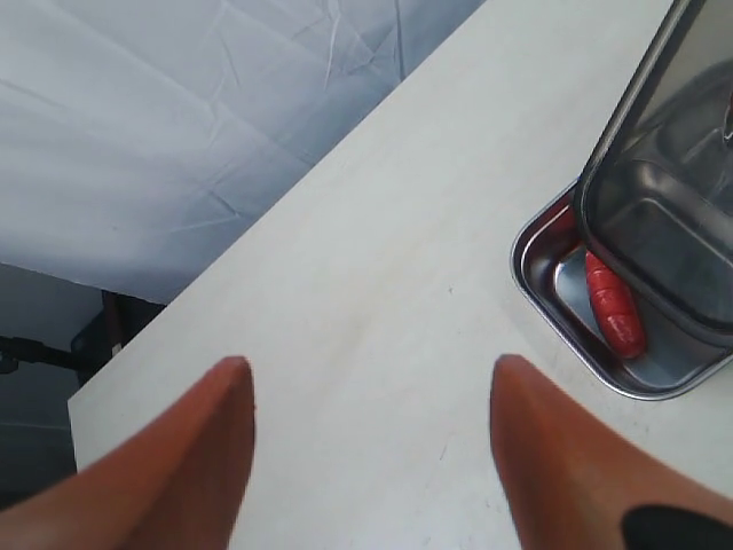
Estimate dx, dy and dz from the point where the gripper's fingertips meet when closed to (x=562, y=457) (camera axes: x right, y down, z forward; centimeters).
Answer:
(2.7, -0.2, -3.8)

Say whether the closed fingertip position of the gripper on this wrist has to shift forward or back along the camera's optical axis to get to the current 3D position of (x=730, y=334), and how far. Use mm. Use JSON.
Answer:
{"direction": "forward", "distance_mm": 249}

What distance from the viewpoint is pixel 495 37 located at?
0.578 m

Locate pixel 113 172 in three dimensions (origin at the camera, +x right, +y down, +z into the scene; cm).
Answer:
(-27.9, -8.6, 63.3)

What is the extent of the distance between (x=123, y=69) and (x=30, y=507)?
55.8 centimetres

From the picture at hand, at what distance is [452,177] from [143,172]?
0.356 meters

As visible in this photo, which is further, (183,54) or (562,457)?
(183,54)

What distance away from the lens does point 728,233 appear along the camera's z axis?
0.387 metres

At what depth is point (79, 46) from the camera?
516 millimetres

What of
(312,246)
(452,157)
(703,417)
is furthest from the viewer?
(312,246)

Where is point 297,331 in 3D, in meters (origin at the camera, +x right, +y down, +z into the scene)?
(-0.070, 0.085, 0.582)

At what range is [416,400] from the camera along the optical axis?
0.485 meters

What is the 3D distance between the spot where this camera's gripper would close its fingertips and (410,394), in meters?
0.384

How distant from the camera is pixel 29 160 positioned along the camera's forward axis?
1.897 feet

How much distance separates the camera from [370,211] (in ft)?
1.923

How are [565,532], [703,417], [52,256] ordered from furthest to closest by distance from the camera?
[52,256] → [703,417] → [565,532]

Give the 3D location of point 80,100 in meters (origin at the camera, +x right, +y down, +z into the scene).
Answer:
(-0.276, -0.145, 0.553)

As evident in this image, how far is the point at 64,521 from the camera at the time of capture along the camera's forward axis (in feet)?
0.207

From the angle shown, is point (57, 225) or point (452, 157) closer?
point (452, 157)

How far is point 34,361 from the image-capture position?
0.758m

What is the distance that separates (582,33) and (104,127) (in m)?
0.479

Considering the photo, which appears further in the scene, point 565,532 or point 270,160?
point 270,160

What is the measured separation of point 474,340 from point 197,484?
1.343 feet

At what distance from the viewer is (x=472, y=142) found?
54.7 centimetres

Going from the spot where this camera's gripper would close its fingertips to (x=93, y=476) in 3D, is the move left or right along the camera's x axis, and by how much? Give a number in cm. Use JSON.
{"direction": "left", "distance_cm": 3.7}

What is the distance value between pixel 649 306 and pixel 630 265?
43 mm

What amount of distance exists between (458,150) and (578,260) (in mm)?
167
